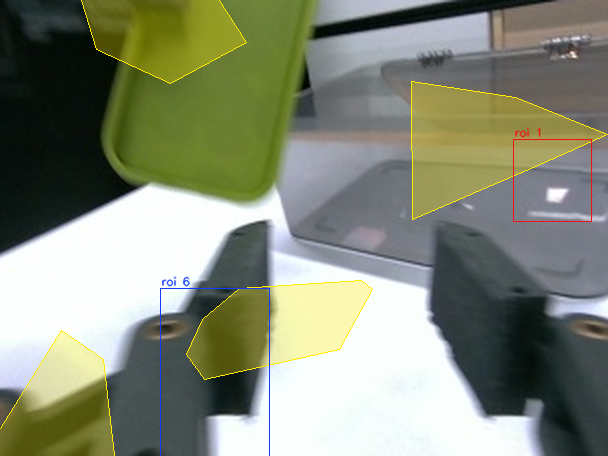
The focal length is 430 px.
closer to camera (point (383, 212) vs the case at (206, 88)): the case at (206, 88)
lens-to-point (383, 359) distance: 21 cm
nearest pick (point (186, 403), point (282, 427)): point (186, 403)
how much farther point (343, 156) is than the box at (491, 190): 5 cm
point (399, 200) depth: 26 cm
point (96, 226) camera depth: 47 cm
